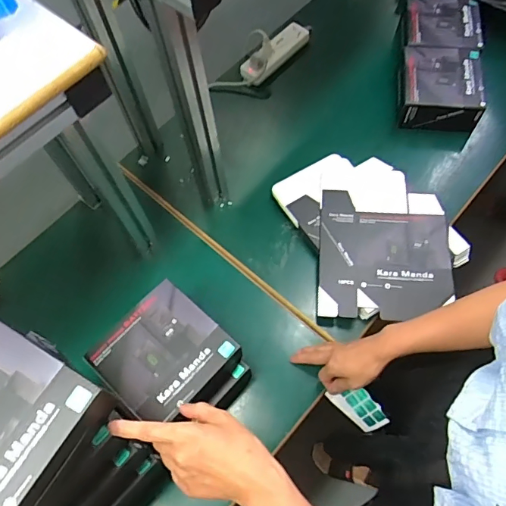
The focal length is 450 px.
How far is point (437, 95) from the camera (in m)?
0.899
